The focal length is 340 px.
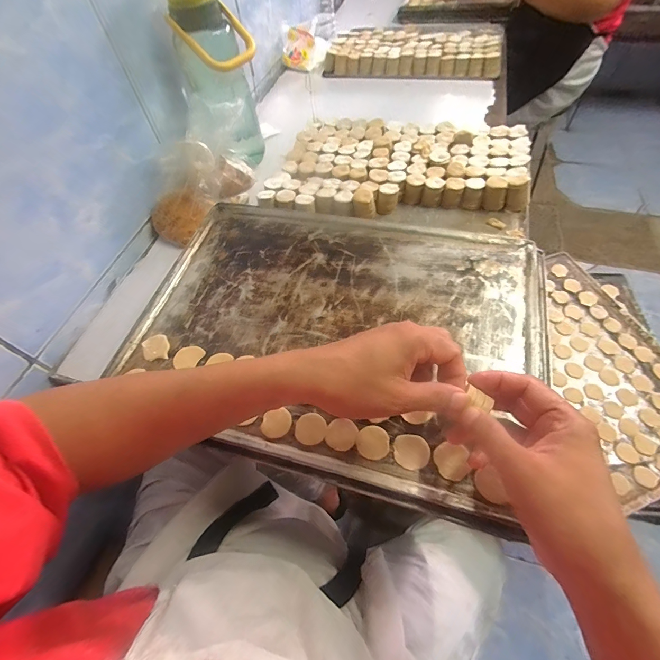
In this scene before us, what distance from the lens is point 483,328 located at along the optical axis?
0.38 m

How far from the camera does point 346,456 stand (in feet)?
1.05

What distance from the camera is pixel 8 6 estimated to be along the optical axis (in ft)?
1.25

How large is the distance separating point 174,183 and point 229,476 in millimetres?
501

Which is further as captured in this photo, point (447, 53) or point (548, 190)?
point (548, 190)

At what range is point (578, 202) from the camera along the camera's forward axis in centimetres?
179.6

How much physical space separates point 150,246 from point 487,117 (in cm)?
75.7

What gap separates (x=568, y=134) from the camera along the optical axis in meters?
2.14

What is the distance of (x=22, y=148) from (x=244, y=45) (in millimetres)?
399

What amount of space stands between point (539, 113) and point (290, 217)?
3.978 feet

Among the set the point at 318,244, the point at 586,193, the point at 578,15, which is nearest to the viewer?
the point at 318,244

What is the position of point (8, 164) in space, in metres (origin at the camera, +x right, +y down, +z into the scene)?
(-0.375, -0.193, 0.393)

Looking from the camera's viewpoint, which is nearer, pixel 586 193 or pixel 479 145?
pixel 479 145

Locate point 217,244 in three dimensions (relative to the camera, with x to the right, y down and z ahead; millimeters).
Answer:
(-163, -124, 490)

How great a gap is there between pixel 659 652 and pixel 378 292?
0.34m

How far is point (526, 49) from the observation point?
3.573 feet

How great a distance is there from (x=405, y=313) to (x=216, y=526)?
390mm

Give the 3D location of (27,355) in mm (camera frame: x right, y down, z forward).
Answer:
(-405, 34, 452)

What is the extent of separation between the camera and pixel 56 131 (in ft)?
1.44

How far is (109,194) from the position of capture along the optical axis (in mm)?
524

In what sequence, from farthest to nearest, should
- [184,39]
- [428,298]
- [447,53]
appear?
[447,53]
[184,39]
[428,298]

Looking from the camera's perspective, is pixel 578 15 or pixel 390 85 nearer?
pixel 390 85

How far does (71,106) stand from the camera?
455 millimetres
